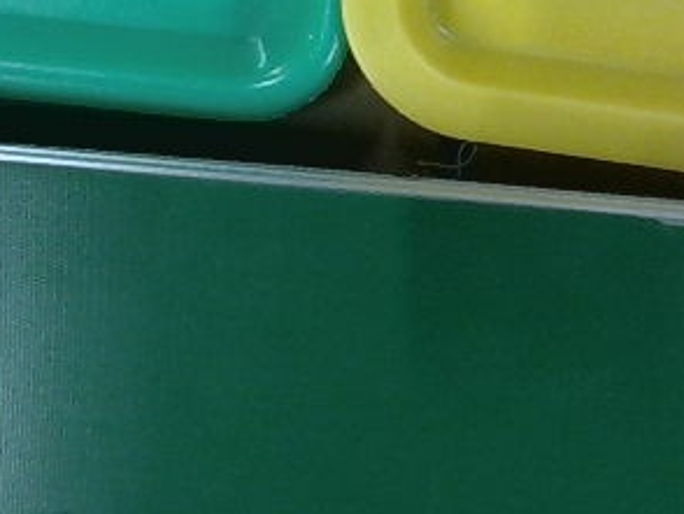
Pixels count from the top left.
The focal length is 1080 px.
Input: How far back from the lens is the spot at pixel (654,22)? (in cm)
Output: 29.5
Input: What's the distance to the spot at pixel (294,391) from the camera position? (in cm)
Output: 24.4
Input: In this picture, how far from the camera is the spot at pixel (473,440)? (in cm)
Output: 24.7
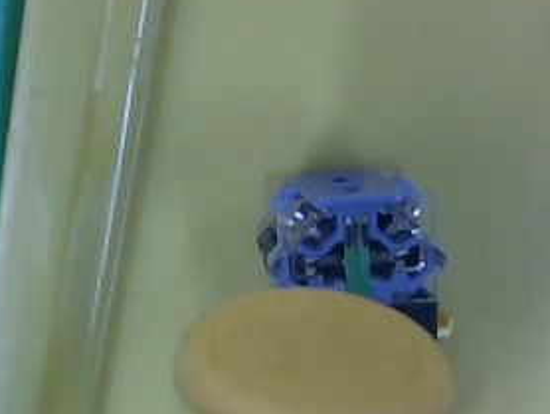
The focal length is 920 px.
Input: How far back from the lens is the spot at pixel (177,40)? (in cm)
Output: 20.2
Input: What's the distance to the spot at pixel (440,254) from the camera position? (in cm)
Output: 19.5
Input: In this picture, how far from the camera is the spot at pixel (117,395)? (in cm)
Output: 22.4
